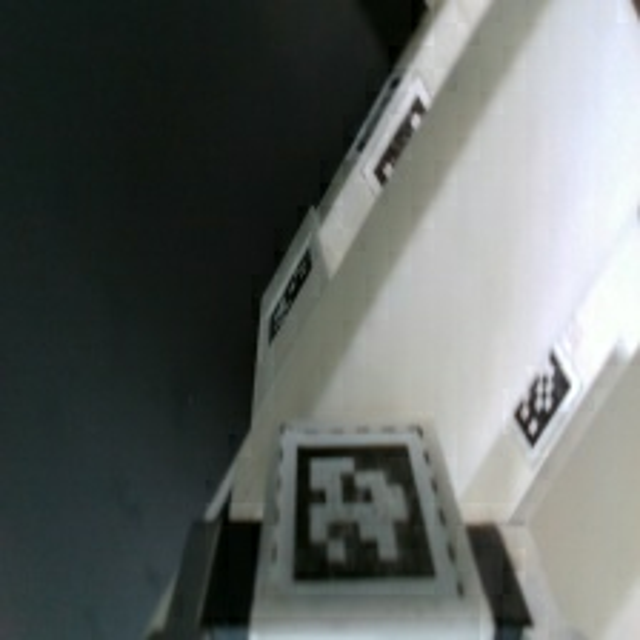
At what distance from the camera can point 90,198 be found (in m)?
0.17

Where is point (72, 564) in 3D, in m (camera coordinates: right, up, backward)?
(-0.110, -0.061, -0.198)

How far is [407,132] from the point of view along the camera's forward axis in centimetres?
15.2

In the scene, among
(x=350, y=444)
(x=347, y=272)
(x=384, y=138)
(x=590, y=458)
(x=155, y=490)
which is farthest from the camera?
(x=155, y=490)

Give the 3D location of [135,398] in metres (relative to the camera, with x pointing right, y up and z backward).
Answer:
(-0.079, -0.020, -0.189)

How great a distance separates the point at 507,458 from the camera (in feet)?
0.60

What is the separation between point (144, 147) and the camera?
17.4cm

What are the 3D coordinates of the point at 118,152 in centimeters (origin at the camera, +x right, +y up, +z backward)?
(-7.9, 3.5, -17.3)

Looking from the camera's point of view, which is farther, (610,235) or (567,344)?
(567,344)

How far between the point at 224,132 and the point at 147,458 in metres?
0.09

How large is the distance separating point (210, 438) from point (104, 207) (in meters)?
0.07

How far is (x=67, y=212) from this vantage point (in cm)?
17.5

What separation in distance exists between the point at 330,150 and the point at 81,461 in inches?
5.02

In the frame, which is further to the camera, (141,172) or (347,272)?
(141,172)

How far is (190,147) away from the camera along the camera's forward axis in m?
0.17

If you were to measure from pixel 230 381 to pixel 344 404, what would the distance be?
11.0cm

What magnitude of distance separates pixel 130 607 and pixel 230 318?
8.9 cm

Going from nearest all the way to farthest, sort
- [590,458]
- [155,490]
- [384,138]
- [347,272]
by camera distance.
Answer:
[347,272], [590,458], [384,138], [155,490]

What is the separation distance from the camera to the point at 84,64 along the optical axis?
0.17m

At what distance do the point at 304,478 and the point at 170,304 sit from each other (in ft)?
0.42

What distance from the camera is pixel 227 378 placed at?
19.1cm

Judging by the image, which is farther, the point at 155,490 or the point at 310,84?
the point at 155,490

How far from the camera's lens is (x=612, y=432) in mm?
127
